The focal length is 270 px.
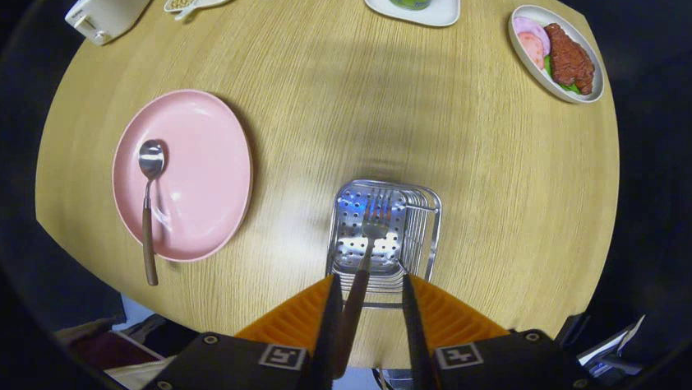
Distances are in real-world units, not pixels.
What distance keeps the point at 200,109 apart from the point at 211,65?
0.249 ft

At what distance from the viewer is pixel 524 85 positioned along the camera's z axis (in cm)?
27.7

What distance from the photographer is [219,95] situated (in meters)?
0.28

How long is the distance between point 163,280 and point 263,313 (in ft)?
0.47

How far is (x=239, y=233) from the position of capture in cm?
27.7

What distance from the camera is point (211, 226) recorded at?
0.889 ft

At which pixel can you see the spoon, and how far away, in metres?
[149,210], 0.249 metres

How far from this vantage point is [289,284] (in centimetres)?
27.7

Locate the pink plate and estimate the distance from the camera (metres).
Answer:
(201, 169), 0.272 metres

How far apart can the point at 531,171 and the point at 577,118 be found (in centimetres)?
14.6

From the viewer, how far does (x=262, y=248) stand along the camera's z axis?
0.908 feet

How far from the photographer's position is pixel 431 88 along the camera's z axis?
0.919 feet

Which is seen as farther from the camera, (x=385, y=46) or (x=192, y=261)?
(x=385, y=46)

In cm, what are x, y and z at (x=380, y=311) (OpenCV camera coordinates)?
(3.5, 15.1, 27.6)

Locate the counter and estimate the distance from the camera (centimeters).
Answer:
(333, 78), 28.0 centimeters

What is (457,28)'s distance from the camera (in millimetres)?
278

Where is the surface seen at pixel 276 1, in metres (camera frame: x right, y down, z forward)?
(-0.111, -0.311, 0.279)

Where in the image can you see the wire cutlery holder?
[383,234]

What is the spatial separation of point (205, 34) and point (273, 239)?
33.3cm

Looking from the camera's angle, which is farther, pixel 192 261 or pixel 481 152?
pixel 481 152
